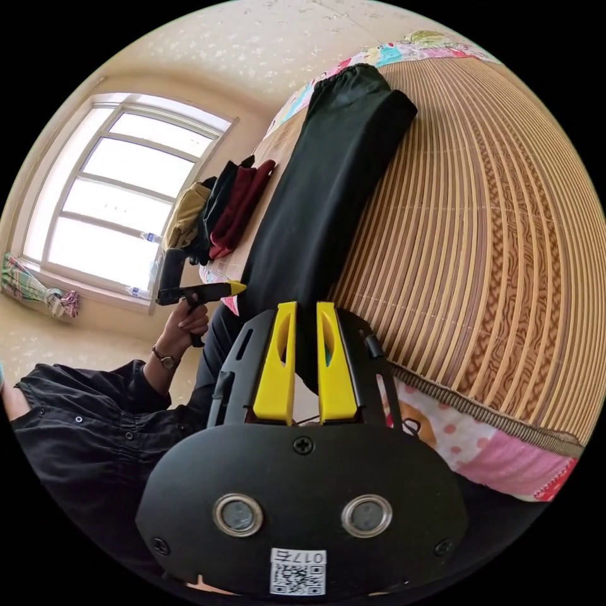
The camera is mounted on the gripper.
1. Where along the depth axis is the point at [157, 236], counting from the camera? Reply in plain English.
46.1 inches.
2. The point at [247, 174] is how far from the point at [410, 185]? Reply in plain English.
20.1 inches
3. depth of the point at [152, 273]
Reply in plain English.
Maybe 49.1 inches.
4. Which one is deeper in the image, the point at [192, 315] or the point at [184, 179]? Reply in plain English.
It's the point at [184, 179].
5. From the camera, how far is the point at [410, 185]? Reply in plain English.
I'd say 5.6 inches.
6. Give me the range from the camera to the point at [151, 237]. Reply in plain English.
Maybe 45.0 inches.
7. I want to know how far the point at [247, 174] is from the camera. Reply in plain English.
Depth: 17.5 inches.
